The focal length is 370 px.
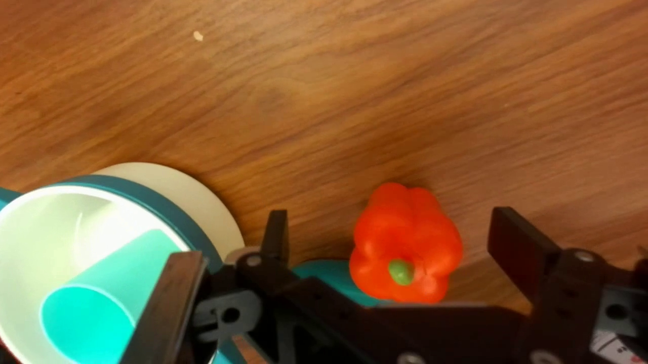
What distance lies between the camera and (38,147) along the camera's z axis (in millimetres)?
228

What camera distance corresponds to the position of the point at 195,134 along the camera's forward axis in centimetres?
21.3

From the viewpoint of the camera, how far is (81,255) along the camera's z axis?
0.237m

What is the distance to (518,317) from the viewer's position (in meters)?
0.093

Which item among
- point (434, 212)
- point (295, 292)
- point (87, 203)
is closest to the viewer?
point (295, 292)

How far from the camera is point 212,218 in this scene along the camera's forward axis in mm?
196

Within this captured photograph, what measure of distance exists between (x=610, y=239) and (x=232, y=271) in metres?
0.207

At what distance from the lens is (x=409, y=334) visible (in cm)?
8.0

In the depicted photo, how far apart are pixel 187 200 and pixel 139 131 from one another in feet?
0.201

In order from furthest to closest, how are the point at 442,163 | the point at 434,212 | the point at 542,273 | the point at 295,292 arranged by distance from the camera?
the point at 442,163 > the point at 434,212 > the point at 542,273 > the point at 295,292

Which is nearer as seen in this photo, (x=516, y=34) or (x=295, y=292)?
(x=295, y=292)

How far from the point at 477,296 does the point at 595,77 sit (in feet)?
0.442

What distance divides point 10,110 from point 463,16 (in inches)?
10.32

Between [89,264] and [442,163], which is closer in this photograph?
[442,163]

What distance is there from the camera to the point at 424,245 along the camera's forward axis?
0.524 feet

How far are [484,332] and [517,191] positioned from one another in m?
0.138

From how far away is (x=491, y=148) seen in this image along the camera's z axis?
0.198 m

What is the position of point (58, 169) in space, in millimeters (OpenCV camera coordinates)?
(-166, -9, 231)

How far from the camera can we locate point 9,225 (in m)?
0.182

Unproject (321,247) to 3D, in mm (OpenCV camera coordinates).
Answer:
(-3, 40, 228)

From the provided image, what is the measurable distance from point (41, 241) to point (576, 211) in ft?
0.981

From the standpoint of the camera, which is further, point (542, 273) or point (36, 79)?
point (36, 79)

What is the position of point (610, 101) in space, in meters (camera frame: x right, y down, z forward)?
(0.140, -0.040, 0.183)
